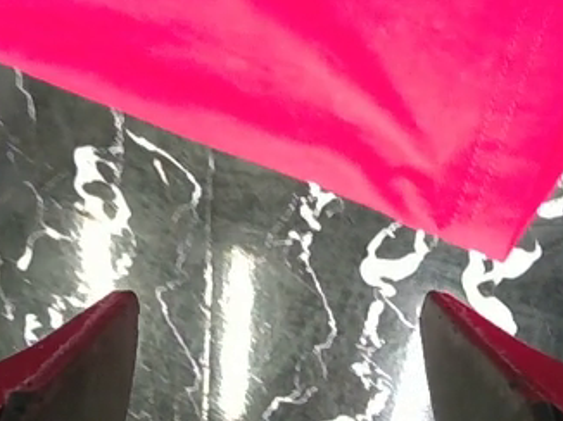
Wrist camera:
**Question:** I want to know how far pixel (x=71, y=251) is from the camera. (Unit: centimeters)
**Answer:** ~32.5 centimetres

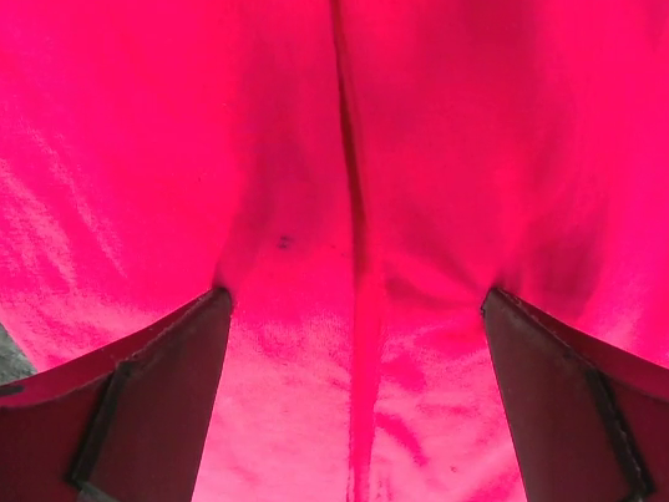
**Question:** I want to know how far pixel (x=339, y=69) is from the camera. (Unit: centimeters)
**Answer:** ~10.4 centimetres

